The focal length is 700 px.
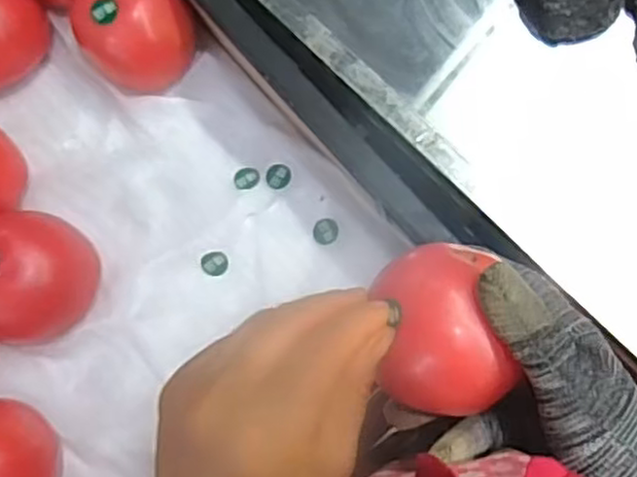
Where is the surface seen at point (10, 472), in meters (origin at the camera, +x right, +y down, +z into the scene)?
(-0.161, 0.125, 0.414)

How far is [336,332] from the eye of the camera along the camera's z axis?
27.6cm

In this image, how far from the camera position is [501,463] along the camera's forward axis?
281 millimetres

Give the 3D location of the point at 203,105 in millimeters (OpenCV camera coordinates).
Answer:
(-71, -88, 478)

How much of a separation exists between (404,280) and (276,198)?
16.8cm

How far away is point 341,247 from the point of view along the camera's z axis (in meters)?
0.451

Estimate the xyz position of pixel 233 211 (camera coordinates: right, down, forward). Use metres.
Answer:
(-0.051, -0.018, 0.465)

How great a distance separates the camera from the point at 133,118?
482 mm

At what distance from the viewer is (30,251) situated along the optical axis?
0.434 m

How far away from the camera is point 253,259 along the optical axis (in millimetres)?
461

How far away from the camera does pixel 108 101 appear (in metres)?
0.487

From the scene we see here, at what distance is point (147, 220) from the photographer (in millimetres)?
475

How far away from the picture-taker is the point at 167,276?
466 millimetres
